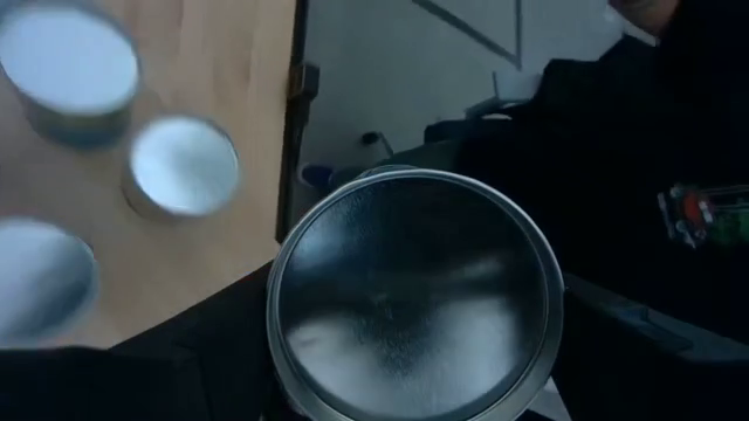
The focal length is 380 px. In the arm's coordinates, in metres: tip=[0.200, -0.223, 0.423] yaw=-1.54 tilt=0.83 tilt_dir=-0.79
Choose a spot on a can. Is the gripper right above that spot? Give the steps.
Can: pixel (183, 174)
Going straight down, the gripper lands at: (412, 280)
Offset right in the image ≈ -0.028 m
Offset up in the image ≈ 0.070 m
Image right, in the arm's axes = (cos(yaw), sin(yaw)) = (cos(-1.54), sin(-1.54)) = (0.031, -1.000)
Image up, in the arm's axes = (-sin(yaw), cos(yaw)) = (1.000, 0.031)
Move = offset right × image right + offset up × image up = -0.028 × (0.031, -1.000) + 0.070 × (1.000, 0.031) = (0.069, 0.030) m
Goal = tip + move = (0.200, -0.223) + (0.069, 0.030) = (0.269, -0.193) m
Length of the move = √(0.069² + 0.030²) = 0.075 m
Lined up (within 0.02 m)? 0.075 ≥ 0.02, so no
